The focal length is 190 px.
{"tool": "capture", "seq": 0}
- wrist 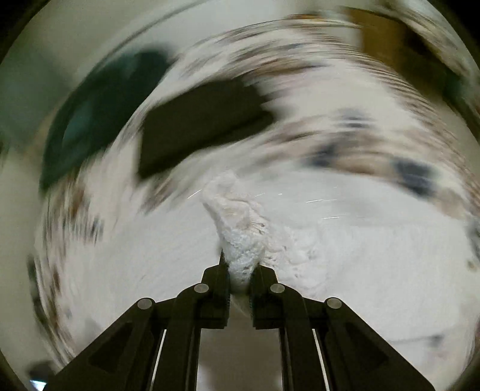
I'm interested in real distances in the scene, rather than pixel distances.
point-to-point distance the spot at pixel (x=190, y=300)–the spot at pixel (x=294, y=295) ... 1.8 inches.
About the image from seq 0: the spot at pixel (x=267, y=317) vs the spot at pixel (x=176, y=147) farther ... The spot at pixel (x=176, y=147).
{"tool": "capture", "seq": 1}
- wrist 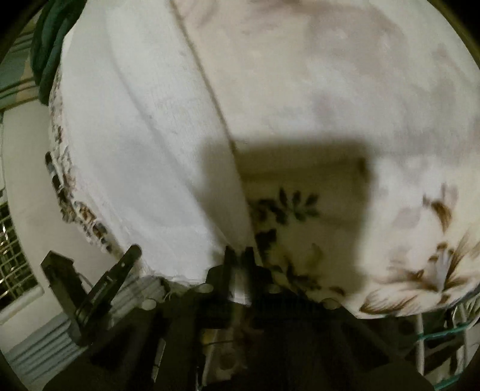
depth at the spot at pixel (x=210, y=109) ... 4.0 inches.
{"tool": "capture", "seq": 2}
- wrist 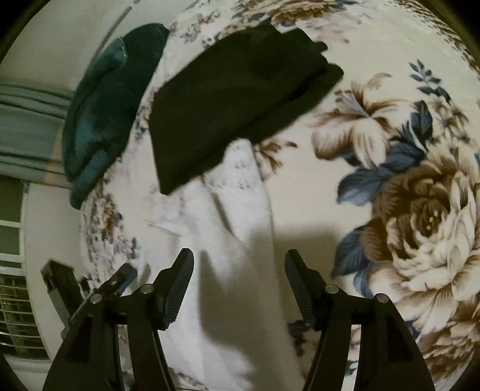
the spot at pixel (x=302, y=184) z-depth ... 7.0 inches.
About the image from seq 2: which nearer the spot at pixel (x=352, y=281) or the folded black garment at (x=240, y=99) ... The spot at pixel (x=352, y=281).
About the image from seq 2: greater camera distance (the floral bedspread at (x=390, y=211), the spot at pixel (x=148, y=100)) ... The spot at pixel (x=148, y=100).
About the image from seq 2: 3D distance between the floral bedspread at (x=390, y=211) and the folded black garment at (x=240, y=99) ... 7.9 inches.
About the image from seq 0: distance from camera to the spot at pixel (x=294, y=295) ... 2.8 inches.
